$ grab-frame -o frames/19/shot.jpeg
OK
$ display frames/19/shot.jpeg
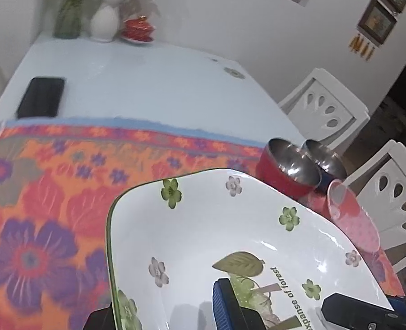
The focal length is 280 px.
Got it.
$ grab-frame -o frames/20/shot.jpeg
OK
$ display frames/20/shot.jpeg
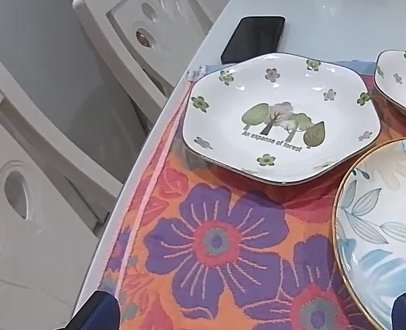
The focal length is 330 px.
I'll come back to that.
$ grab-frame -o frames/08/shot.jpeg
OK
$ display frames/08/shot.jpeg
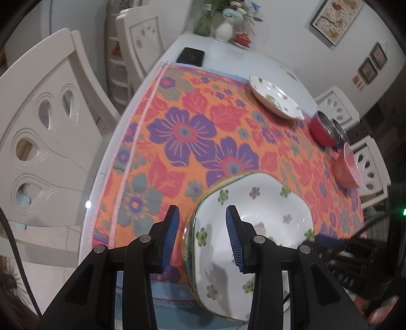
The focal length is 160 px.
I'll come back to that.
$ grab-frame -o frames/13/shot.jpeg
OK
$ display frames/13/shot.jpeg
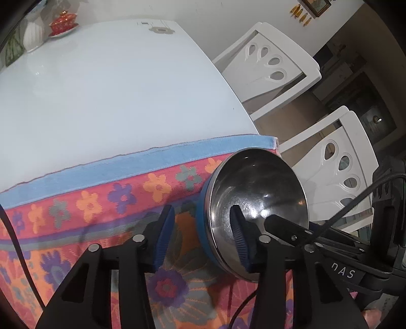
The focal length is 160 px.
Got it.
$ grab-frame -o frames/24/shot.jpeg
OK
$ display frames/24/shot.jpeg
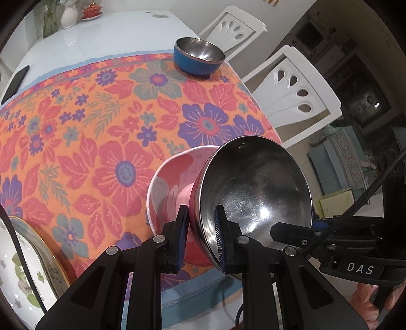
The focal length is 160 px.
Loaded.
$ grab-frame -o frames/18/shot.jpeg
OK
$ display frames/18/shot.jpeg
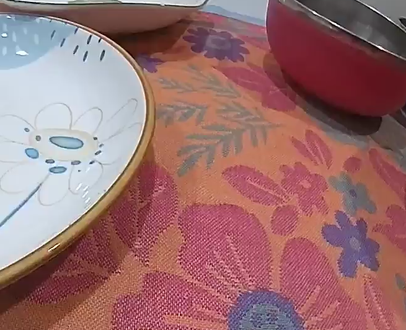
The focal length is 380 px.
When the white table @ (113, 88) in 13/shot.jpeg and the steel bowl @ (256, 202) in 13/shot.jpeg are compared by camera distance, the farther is the white table.
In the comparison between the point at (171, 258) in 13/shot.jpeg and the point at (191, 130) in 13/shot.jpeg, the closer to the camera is the point at (171, 258) in 13/shot.jpeg.
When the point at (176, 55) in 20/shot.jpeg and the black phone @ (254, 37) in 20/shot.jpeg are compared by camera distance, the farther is the point at (176, 55) in 20/shot.jpeg.
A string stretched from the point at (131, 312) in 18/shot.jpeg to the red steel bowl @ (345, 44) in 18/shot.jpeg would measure 0.18 metres.
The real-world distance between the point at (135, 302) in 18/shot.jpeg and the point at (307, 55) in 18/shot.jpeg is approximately 0.18 metres.
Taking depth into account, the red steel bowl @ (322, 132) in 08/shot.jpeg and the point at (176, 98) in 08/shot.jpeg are 0.40 metres apart.
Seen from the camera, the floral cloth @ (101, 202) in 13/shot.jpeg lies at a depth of 0.13 metres.
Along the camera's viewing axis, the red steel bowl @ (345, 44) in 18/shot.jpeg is 0.20 metres out.
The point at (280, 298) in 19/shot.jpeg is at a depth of 0.15 metres.
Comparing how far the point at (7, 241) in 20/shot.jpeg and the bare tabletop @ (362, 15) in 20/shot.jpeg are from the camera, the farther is the bare tabletop @ (362, 15) in 20/shot.jpeg.
